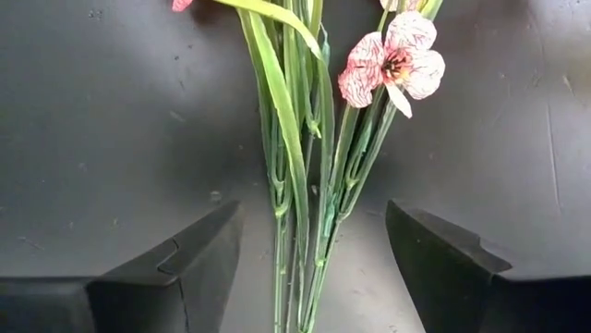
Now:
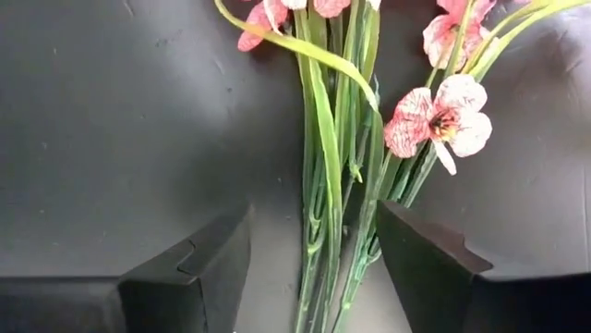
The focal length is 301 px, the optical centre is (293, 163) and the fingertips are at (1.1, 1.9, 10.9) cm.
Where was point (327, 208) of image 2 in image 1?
[288, 169]
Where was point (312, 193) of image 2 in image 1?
[272, 154]
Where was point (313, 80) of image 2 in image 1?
[256, 35]
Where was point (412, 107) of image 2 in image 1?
[363, 54]
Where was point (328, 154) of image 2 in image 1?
[283, 113]
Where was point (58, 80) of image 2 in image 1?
out of view
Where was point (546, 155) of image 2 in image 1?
[509, 92]
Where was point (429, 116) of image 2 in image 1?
[380, 59]
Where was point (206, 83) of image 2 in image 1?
[151, 53]
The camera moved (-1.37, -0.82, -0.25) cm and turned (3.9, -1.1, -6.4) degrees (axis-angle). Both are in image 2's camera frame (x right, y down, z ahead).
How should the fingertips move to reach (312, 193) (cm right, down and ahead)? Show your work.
In image 1: (272, 154)
Lens distortion: small
Without the rotation = (272, 154) rotated by (-3.9, 1.1, 6.4) degrees = (278, 172)
Shift in x = 278 - 312 = -34 px
Pixels from centre = 278 - 293 = -15 px
Depth = (focal length * move right - pixels from centre * move ahead) / shift = (301 * (-1.37) - (-15) * (-0.25)) / (-34) = (-412.37 - 3.75) / (-34) = -416.12 / (-34) = 12.2 cm
Right of the camera = (x - centre x) * depth / focal length = (312 - 293) * 12.2 / 301 = 0.8 cm
Down from the camera = (y - centre y) * depth / focal length = (193 - 163) * 12.2 / 301 = 1.2 cm
From the fingertips = (right, down, depth) - fingertips = (0.8, 1.2, 12.2) - (1.1, 1.9, 10.9) = (-0.3, -0.7, 1.3) cm
Between the fingers? maybe
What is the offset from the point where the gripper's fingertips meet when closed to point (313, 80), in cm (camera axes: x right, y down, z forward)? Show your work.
In image 1: (256, 35)
Lens distortion: small
Without the rotation = (256, 35) rotated by (-3.9, 1.1, 6.4) degrees = (276, 56)
Shift in x = 276 - 313 = -37 px
Pixels from centre = 276 - 293 = -17 px
Depth = (focal length * move right - pixels from centre * move ahead) / shift = (301 * (-1.37) - (-17) * (-0.25)) / (-37) = (-412.37 - 4.25) / (-37) = -416.62 / (-37) = 11.3 cm
Right of the camera = (x - centre x) * depth / focal length = (313 - 293) * 11.3 / 301 = 0.8 cm
Down from the camera = (y - centre y) * depth / focal length = (80 - 163) * 11.3 / 301 = -3.1 cm
From the fingertips = (right, down, depth) - fingertips = (0.8, -3.1, 11.3) - (1.1, 1.9, 10.9) = (-0.3, -5.0, 0.4) cm
Between the fingers? no
